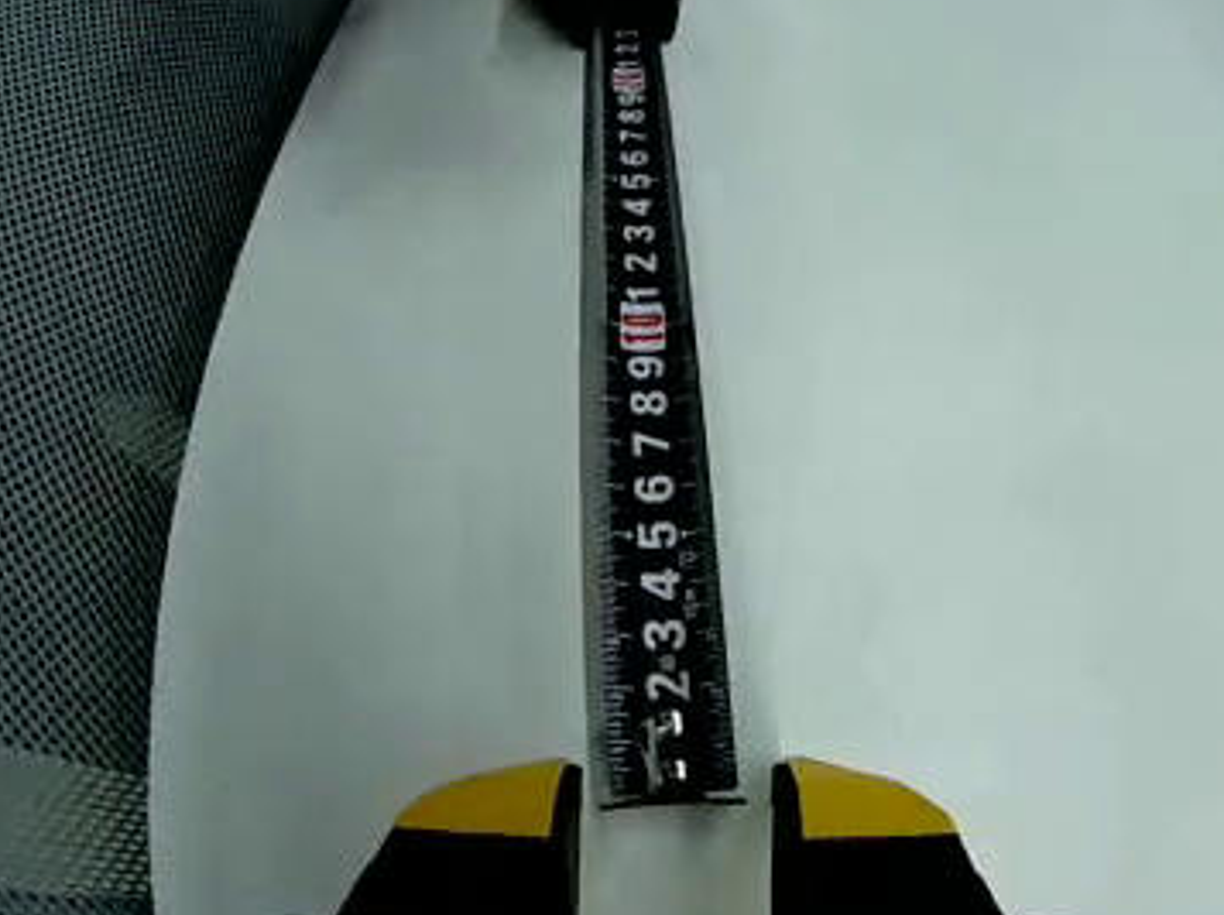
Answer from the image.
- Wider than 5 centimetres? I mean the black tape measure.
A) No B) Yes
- A
